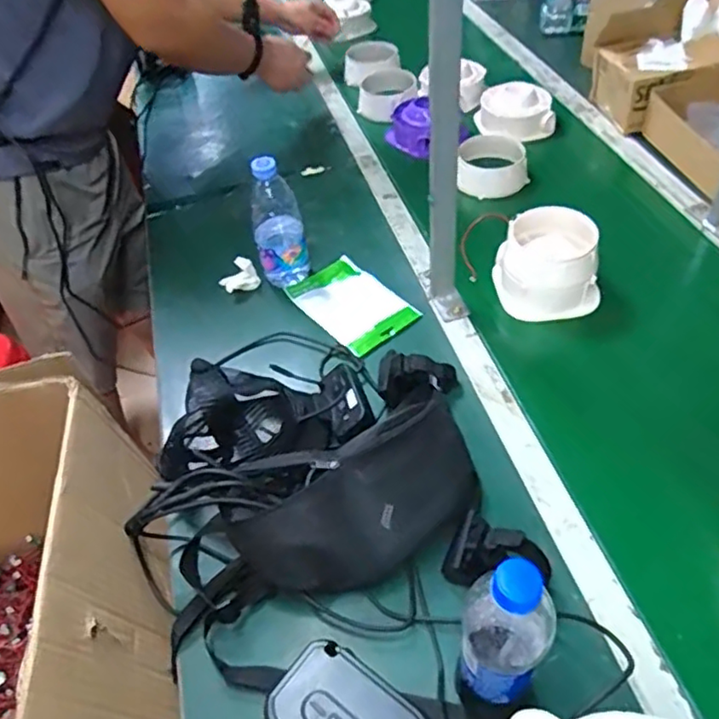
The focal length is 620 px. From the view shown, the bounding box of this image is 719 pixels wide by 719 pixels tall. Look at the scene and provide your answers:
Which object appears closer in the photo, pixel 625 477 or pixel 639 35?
pixel 625 477

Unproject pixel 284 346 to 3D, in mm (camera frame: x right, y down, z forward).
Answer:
(-103, -18, 850)

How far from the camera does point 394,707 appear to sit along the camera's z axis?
425mm

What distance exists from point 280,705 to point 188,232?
2.605 feet

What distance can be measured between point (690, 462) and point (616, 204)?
60.3cm

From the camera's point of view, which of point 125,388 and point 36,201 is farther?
point 125,388

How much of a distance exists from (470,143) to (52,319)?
2.619ft

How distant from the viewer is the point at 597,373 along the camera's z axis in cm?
85.0

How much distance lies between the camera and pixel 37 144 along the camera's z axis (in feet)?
3.183

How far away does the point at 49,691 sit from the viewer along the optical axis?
47.0 centimetres

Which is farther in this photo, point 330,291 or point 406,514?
point 330,291

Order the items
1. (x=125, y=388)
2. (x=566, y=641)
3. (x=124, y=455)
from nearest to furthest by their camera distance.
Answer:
(x=566, y=641) → (x=124, y=455) → (x=125, y=388)

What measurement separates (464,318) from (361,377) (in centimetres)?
17.5

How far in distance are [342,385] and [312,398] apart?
0.140 feet

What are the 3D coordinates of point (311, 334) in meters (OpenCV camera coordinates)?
(-0.069, -0.036, 0.891)

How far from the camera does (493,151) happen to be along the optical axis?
1043mm

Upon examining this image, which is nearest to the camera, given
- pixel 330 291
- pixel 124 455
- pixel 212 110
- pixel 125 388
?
pixel 124 455

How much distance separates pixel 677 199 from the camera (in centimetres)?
99.6

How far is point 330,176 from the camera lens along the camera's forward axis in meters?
1.118

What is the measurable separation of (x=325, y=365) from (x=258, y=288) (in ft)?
0.630

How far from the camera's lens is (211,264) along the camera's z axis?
36.62 inches

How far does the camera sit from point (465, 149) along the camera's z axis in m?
1.047

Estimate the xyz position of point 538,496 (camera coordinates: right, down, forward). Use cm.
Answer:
(19.4, 14.8, 67.1)
